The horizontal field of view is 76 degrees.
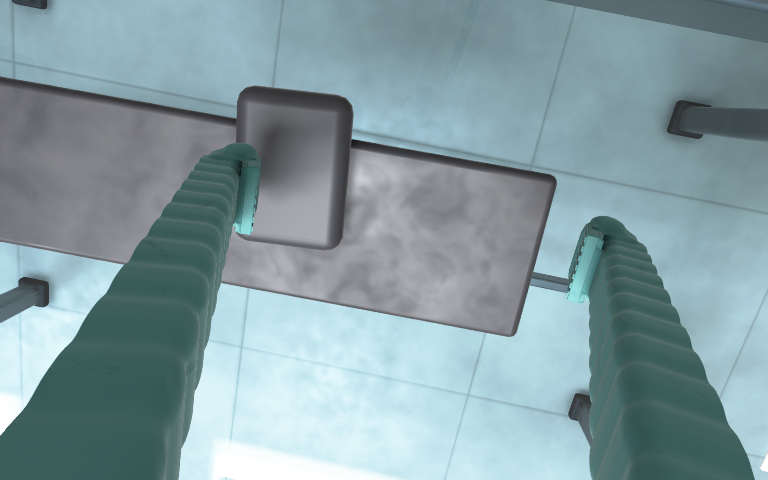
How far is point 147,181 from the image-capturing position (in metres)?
0.371

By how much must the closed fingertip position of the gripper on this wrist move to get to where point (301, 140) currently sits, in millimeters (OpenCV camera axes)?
(-75, -52, 28)

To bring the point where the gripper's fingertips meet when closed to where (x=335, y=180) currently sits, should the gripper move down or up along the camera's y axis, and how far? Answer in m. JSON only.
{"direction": "up", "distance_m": 0.026}

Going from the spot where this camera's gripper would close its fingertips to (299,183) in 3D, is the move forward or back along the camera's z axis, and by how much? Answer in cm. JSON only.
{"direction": "forward", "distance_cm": 3.6}

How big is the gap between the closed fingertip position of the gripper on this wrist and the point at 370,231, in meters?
0.073

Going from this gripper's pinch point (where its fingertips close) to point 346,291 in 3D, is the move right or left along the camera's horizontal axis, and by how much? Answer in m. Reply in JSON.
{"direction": "left", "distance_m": 0.049}

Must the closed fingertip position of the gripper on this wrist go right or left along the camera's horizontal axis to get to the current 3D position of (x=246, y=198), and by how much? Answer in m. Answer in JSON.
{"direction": "left", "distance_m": 0.093}

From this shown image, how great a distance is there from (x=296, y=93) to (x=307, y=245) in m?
0.104

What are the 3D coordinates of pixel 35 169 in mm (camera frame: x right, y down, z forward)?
(-265, -54, 376)

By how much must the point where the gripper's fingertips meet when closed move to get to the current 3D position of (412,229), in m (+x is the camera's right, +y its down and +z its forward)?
(0.002, 0.006, 0.063)

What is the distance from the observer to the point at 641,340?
0.140 meters

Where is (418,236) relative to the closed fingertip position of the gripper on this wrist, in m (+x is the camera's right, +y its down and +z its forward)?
(0.006, 0.012, 0.065)

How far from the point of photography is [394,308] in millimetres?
384

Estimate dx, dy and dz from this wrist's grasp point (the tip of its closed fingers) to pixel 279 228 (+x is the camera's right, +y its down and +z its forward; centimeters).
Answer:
(-9.3, 0.6, 4.6)

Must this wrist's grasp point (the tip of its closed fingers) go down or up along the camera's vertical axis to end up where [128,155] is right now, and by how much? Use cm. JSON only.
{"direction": "up", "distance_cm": 4.9}

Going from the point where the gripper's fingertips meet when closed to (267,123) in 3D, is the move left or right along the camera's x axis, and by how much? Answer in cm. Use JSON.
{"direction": "left", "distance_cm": 9.7}

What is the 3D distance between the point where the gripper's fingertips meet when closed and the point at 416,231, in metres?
0.064

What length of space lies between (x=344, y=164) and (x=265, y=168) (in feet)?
0.177

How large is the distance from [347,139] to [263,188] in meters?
0.067

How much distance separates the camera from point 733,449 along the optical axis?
0.096m
